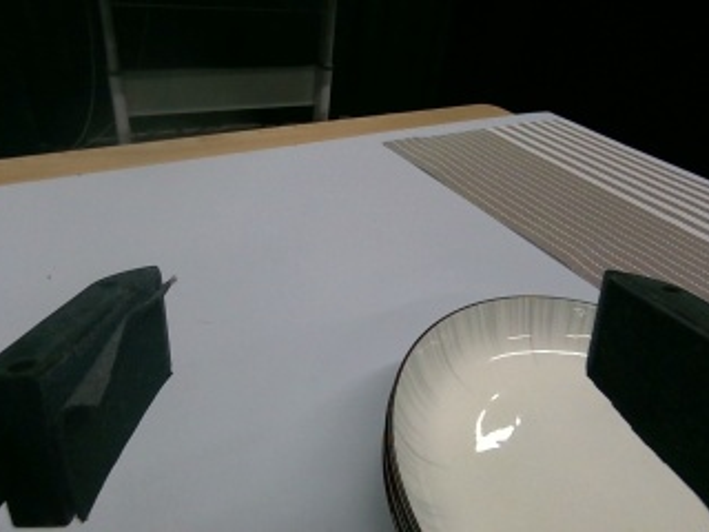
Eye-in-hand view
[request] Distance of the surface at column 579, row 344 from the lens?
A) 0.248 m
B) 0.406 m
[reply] A)
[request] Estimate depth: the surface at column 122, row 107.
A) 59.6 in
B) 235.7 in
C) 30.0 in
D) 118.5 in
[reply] A)
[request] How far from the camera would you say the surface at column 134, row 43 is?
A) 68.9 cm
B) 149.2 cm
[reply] B)
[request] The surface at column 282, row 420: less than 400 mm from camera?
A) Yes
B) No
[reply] A)
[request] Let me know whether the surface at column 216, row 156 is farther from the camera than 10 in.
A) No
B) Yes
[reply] B)
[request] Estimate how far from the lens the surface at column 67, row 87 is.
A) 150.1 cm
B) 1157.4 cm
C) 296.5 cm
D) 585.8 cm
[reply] A)
